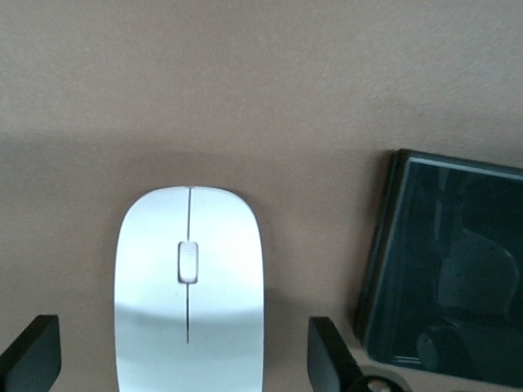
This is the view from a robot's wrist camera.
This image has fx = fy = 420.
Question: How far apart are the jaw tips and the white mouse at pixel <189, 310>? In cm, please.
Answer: roughly 1.6 centimeters

